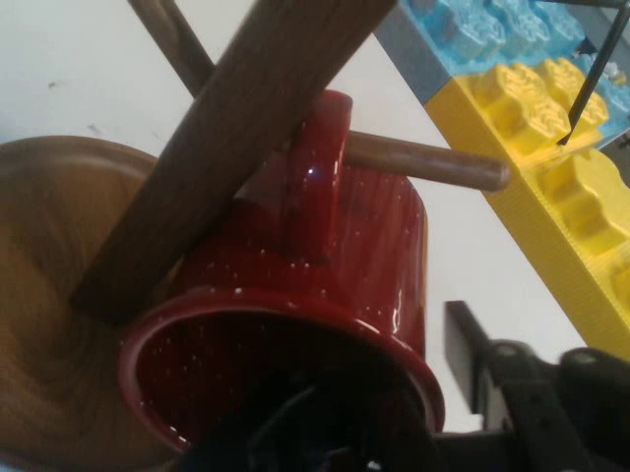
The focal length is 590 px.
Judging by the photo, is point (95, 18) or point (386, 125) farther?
point (386, 125)

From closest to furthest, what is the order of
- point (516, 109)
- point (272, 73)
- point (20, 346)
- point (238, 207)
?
1. point (272, 73)
2. point (238, 207)
3. point (20, 346)
4. point (516, 109)

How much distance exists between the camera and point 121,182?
270mm

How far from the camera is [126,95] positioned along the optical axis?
32.5 centimetres

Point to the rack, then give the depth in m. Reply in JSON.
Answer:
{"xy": [227, 147], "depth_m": 0.156}

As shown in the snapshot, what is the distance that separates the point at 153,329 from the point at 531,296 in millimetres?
333

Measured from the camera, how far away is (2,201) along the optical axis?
0.233 m

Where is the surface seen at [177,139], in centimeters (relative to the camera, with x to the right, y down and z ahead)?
(-3.7, -2.6, 15.9)

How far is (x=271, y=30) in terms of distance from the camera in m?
0.130

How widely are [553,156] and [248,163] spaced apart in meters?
0.699

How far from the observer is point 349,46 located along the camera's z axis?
0.130 metres

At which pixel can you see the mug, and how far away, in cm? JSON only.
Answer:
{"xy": [325, 296], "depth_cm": 14.9}

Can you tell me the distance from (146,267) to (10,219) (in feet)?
0.231

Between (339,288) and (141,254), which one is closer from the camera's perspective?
(339,288)

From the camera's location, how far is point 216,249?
173 millimetres

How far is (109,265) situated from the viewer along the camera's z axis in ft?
0.665

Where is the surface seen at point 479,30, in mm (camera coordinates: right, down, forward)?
(217, -271, 795)

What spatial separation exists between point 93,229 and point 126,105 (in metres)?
0.098

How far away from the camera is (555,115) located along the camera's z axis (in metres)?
0.772
